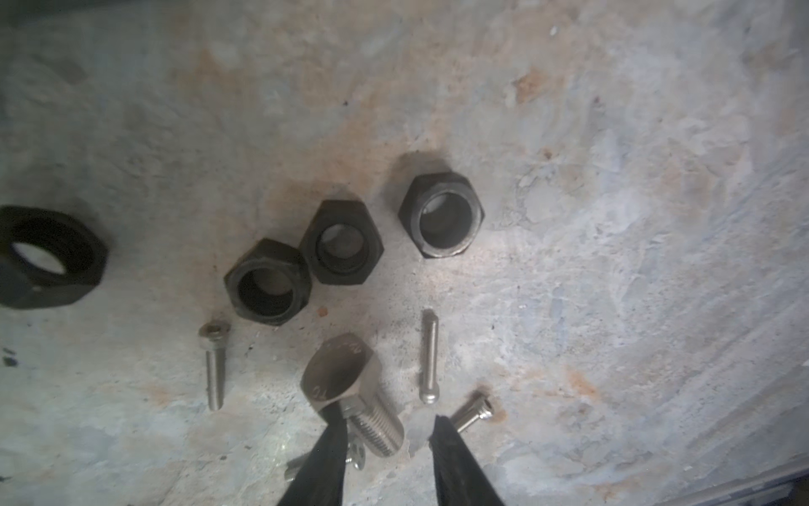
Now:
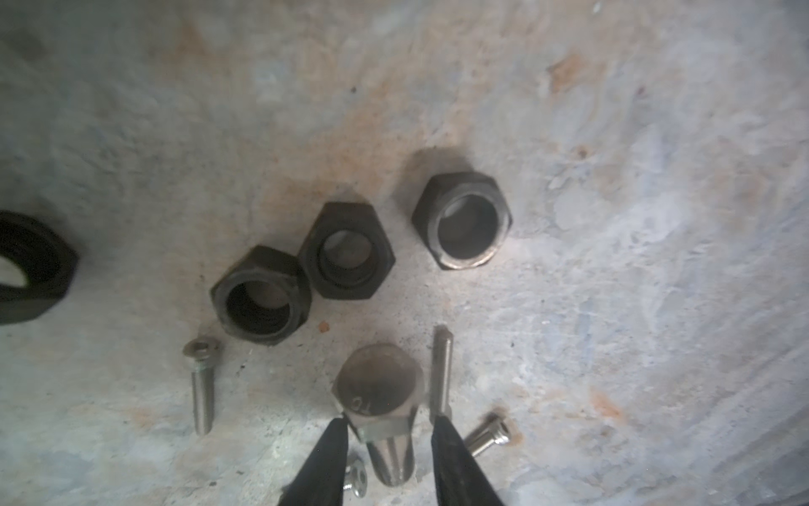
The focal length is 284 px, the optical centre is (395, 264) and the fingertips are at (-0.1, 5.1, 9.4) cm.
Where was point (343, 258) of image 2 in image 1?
[339, 249]
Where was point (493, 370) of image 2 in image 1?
[476, 350]
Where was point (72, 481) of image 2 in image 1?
[97, 455]
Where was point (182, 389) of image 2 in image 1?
[197, 369]
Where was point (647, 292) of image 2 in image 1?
[613, 279]
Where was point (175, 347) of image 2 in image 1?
[190, 330]
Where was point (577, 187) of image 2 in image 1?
[545, 185]
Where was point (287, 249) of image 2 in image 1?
[289, 242]
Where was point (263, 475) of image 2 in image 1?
[269, 449]
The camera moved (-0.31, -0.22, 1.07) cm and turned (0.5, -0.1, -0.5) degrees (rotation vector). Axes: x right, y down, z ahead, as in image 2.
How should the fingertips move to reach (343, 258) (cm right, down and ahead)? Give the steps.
In image 1: (339, 249)
Lens distortion: small
With the camera's turn undone = (339, 249) rotated by (-0.5, 0.1, 0.5) degrees = (340, 251)
Parallax in y = 251 − 258 = -7 px, too small to triangulate
Estimated depth ≈ 7.9 cm
Right of the camera = (x − centre x) × depth / focal length = (343 − 395) × 7.9 / 284 = -1.4 cm
Down from the camera = (y − centre y) × depth / focal length = (258 − 264) × 7.9 / 284 = -0.2 cm
From the fingertips = (right, down, depth) − fingertips = (-1.4, -0.2, 7.9) − (-0.1, 5.1, 9.4) = (-1.3, -5.3, -1.5) cm
Between the fingers? no
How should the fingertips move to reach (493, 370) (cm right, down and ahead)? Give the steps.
In image 1: (476, 350)
Lens distortion: small
With the camera's turn undone = (476, 350) rotated by (-0.5, 0.1, 0.5) degrees = (476, 353)
Parallax in x = 476 − 493 = -17 px
Pixels from centre = 476 − 395 = 81 px
Depth = (focal length × move right − pixels from centre × move ahead) / parallax = (284 × (-0.31) − 81 × 1.07) / (-17) = (-88.04 − 86.67) / (-17) = -174.71 / (-17) = 10.3 cm
Right of the camera ≈ 3.6 cm
Down from the camera ≈ 3.6 cm
From the fingertips = (right, down, depth) − fingertips = (3.6, 3.6, 10.3) − (-0.1, 5.1, 9.4) = (3.7, -1.5, 0.9) cm
Between the fingers? maybe
